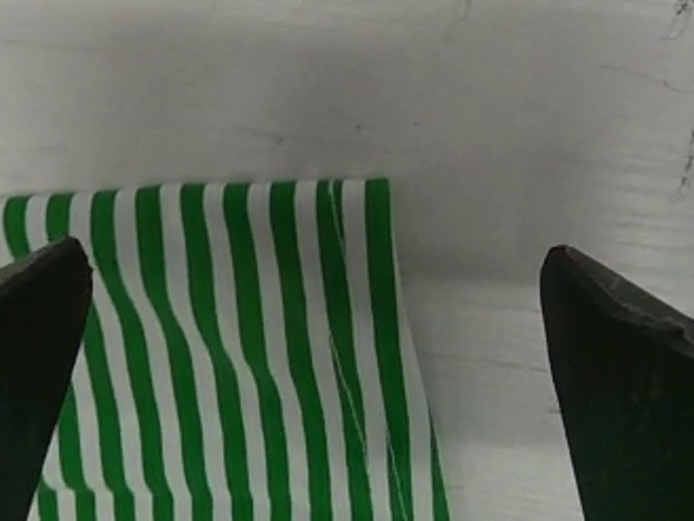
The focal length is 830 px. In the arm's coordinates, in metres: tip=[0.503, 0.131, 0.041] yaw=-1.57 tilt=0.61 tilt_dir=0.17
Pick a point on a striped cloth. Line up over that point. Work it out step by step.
Striped cloth: pixel (241, 509)
Spot straight below the gripper: (328, 226)
Offset right in the image: about -0.021 m
Offset up in the image: about -0.074 m
Image right, in the arm's axes = (cos(yaw), sin(yaw)) = (cos(-1.57), sin(-1.57)) = (0.001, -1.000)
Image up, in the arm's axes = (-sin(yaw), cos(yaw)) = (1.000, 0.001)
Move = offset right * image right + offset up * image up = -0.021 * (0.001, -1.000) + (-0.074) * (1.000, 0.001) = (-0.074, 0.021) m
Goal = tip + move = (0.503, 0.131) + (-0.074, 0.021) = (0.429, 0.152) m
Length of the move = sqrt((-0.074)^2 + 0.021^2) = 0.077 m
Lined up to begin with (within 0.02 m)? 0.077 >= 0.02, so no
